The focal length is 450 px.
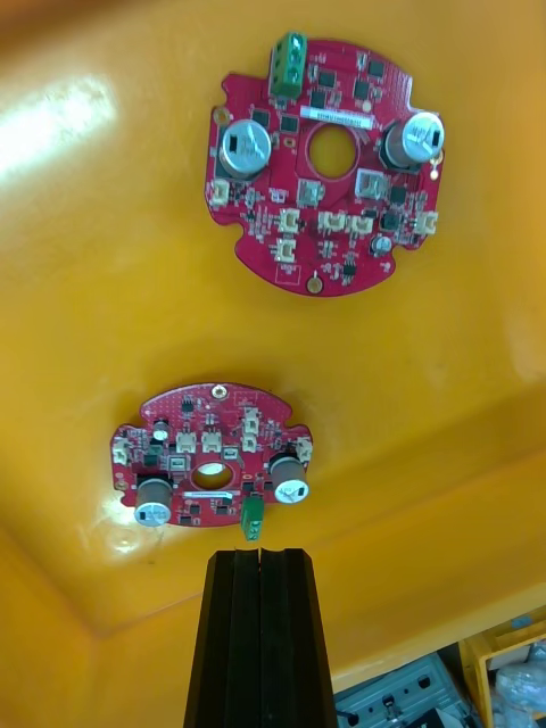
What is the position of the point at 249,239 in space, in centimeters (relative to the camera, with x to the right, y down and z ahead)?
(-0.5, -4.2, 16.7)

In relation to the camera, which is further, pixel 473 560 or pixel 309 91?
pixel 473 560

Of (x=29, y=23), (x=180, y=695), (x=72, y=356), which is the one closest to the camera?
(x=29, y=23)

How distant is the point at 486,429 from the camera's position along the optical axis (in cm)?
23.9

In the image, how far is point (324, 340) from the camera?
0.203 m

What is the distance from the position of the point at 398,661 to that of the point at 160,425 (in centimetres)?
15.1

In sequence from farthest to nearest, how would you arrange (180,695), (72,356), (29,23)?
(180,695)
(72,356)
(29,23)

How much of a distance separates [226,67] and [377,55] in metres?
0.055

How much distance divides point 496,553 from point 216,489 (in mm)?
139

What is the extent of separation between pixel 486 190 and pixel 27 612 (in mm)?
287

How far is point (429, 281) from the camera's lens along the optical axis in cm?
20.1

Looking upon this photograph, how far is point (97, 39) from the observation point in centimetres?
14.7

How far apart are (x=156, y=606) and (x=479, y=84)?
0.976ft

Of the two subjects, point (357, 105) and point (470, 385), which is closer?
point (357, 105)

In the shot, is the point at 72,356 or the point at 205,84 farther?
the point at 72,356

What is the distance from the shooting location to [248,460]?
21.1 centimetres

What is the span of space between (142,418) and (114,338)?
37 millimetres

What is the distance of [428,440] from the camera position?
0.235 m

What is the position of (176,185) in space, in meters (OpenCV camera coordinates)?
(-0.032, -0.063, 0.168)

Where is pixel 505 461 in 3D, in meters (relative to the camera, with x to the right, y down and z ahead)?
(0.137, 0.061, 0.249)

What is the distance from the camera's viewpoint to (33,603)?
0.220 m

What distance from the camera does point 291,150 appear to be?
16.3 centimetres

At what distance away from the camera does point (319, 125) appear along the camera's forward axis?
0.164m
